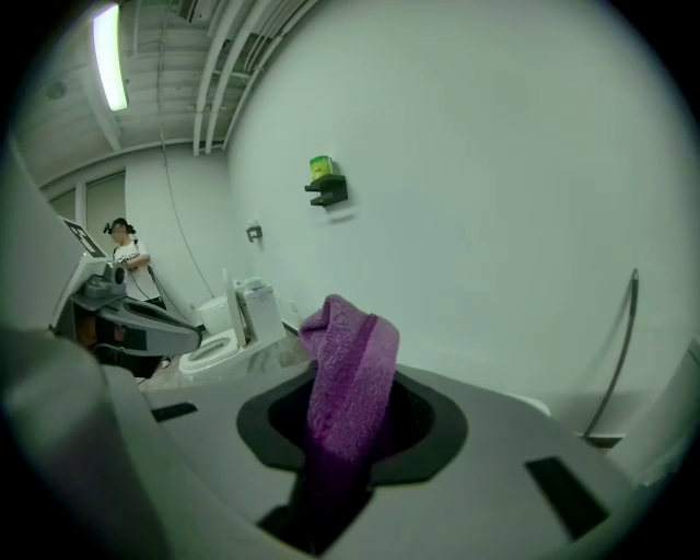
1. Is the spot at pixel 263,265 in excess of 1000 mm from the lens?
yes
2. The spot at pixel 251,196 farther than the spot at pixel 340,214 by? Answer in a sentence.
The range offset of the spot at pixel 251,196 beyond the spot at pixel 340,214 is 704 mm.
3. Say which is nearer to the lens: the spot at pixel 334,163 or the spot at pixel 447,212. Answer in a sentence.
Of the spot at pixel 334,163 and the spot at pixel 447,212, the shallower in depth is the spot at pixel 447,212.
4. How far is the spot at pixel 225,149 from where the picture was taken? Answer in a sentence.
In camera coordinates, the spot at pixel 225,149 has a depth of 1768 mm.
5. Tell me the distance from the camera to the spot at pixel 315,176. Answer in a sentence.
In camera coordinates, the spot at pixel 315,176 has a depth of 612 mm.
